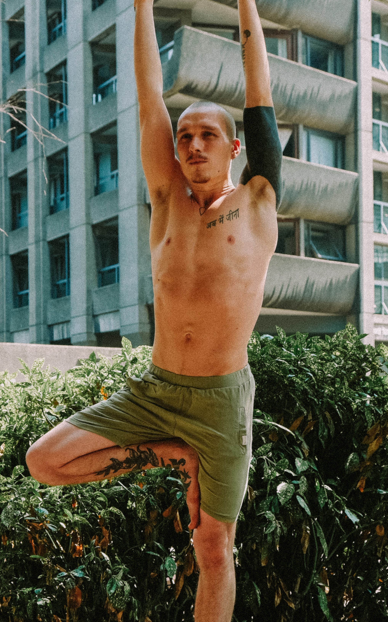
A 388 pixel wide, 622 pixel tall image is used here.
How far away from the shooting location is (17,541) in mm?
3991

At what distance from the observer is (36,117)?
28665 millimetres

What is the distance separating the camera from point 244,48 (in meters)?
3.82

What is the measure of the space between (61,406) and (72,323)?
24.6m

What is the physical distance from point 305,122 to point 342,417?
80.8ft

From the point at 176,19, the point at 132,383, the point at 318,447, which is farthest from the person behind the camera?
the point at 176,19

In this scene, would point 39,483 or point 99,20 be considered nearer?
point 39,483

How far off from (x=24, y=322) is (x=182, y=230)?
3024cm

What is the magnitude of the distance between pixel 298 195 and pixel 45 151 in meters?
9.31

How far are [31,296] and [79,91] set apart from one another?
7.15 m

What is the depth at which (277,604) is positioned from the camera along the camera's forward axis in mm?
4335

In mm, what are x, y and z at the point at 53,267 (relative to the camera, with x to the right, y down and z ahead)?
(-4827, -1468, 31764)

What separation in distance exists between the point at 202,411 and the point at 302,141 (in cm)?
2554

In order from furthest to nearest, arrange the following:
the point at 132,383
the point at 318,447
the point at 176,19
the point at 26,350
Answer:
the point at 176,19 → the point at 26,350 → the point at 318,447 → the point at 132,383

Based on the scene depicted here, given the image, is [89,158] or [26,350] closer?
[26,350]

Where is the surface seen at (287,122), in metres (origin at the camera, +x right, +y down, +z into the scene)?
(2.82, -5.69, 28.23)

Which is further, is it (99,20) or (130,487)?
(99,20)

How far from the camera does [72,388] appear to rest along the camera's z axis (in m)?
4.71

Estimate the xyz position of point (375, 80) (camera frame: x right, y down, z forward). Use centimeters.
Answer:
(579, -734, 3001)

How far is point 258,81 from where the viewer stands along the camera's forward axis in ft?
12.4

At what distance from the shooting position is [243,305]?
12.0ft

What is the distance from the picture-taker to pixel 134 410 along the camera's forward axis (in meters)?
3.71

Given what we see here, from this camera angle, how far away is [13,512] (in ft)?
13.1
